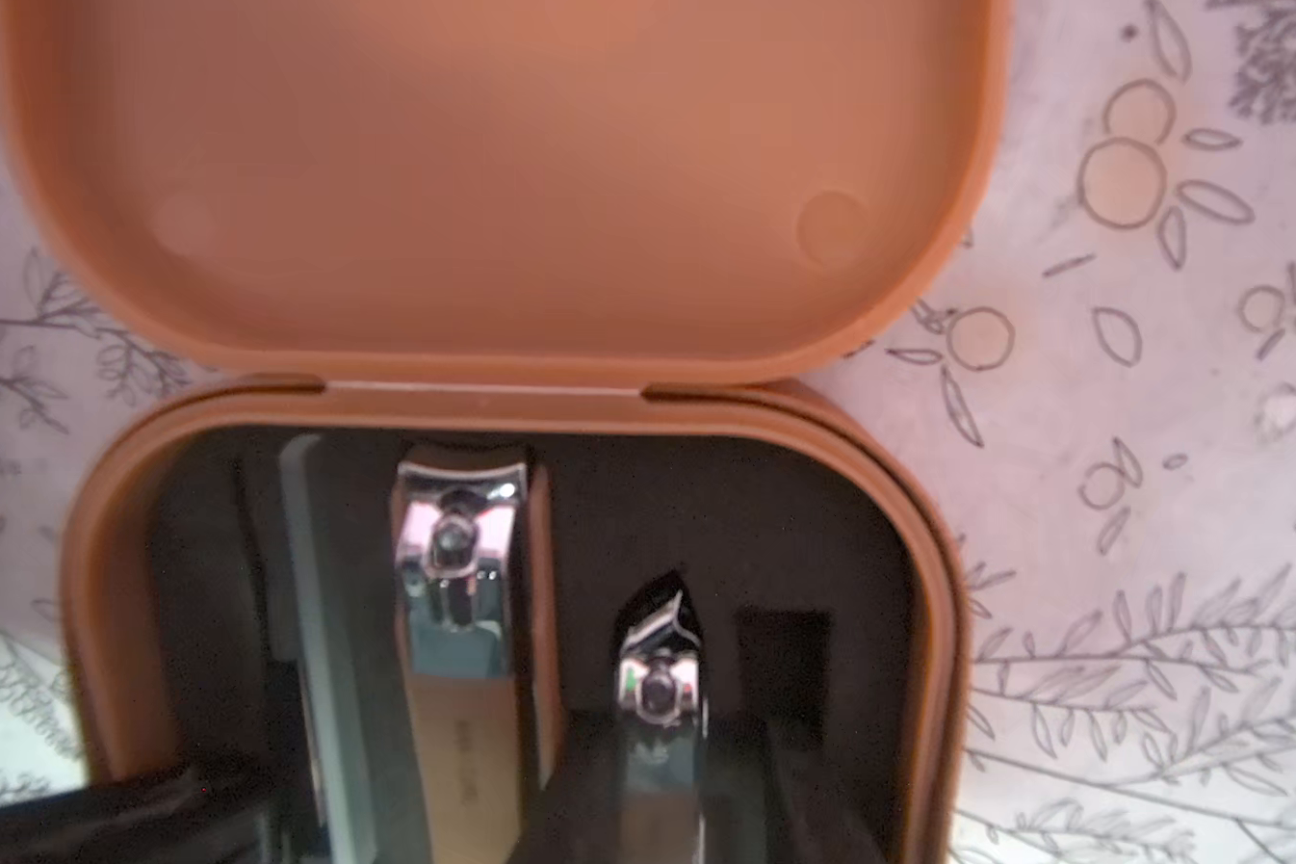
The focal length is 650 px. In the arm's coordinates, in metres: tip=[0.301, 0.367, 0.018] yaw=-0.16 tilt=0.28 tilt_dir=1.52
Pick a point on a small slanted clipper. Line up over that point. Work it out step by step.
Small slanted clipper: pixel (661, 657)
Going straight down, the gripper lands at: (692, 766)
Error right in the image ≈ -0.004 m
Error up in the image ≈ 0.019 m
Image right, in the arm's axes = (cos(yaw), sin(yaw)) = (cos(-0.16), sin(-0.16)) = (0.987, -0.159)
Image up, in the arm's axes = (-sin(yaw), cos(yaw)) = (0.159, 0.987)
Move = error right × image right + error up × image up = -0.004 × (0.987, -0.159) + 0.019 × (0.159, 0.987) = (-0.001, 0.019) m
Target = tip + move = (0.301, 0.367) + (-0.001, 0.019) = (0.300, 0.386) m
Distance to move = √((-0.001)² + 0.019²) = 0.019 m
Lined up before moving (within 0.02 m)? 0.019 < 0.02, so yes
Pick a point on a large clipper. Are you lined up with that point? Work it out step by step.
Large clipper: pixel (466, 588)
Going straight down, the gripper lands at: (692, 766)
Error right in the image ≈ -0.029 m
Error up in the image ≈ 0.029 m
Image right, in the arm's axes = (cos(yaw), sin(yaw)) = (cos(-0.16), sin(-0.16)) = (0.987, -0.159)
Image up, in the arm's axes = (-sin(yaw), cos(yaw)) = (0.159, 0.987)
Move = error right × image right + error up × image up = -0.029 × (0.987, -0.159) + 0.029 × (0.159, 0.987) = (-0.024, 0.033) m
Target = tip + move = (0.301, 0.367) + (-0.024, 0.033) = (0.277, 0.400) m
Distance to move = √((-0.024)² + 0.033²) = 0.041 m
Lined up (within 0.02 m)? 0.041 ≥ 0.02, so no
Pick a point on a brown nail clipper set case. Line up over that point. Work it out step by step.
Brown nail clipper set case: pixel (514, 431)
Going straight down, the gripper lands at: (692, 766)
Error right in the image ≈ -0.023 m
Error up in the image ≈ 0.048 m
Image right, in the arm's axes = (cos(yaw), sin(yaw)) = (cos(-0.16), sin(-0.16)) = (0.987, -0.159)
Image up, in the arm's axes = (-sin(yaw), cos(yaw)) = (0.159, 0.987)
Move = error right × image right + error up × image up = -0.023 × (0.987, -0.159) + 0.048 × (0.159, 0.987) = (-0.015, 0.051) m
Target = tip + move = (0.301, 0.367) + (-0.015, 0.051) = (0.286, 0.418) m
Distance to move = √((-0.015)² + 0.051²) = 0.053 m
Lined up before moving (within 0.02 m)? 0.053 ≥ 0.02, so no
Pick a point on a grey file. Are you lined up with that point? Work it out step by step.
Grey file: pixel (317, 628)
Going straight down, the gripper lands at: (692, 766)
Error right in the image ≈ -0.053 m
Error up in the image ≈ 0.021 m
Image right, in the arm's axes = (cos(yaw), sin(yaw)) = (cos(-0.16), sin(-0.16)) = (0.987, -0.159)
Image up, in the arm's axes = (-sin(yaw), cos(yaw)) = (0.159, 0.987)
Move = error right × image right + error up × image up = -0.053 × (0.987, -0.159) + 0.021 × (0.159, 0.987) = (-0.049, 0.029) m
Target = tip + move = (0.301, 0.367) + (-0.049, 0.029) = (0.252, 0.396) m
Distance to move = √((-0.049)² + 0.029²) = 0.057 m
Lined up (within 0.02 m)? 0.057 ≥ 0.02, so no
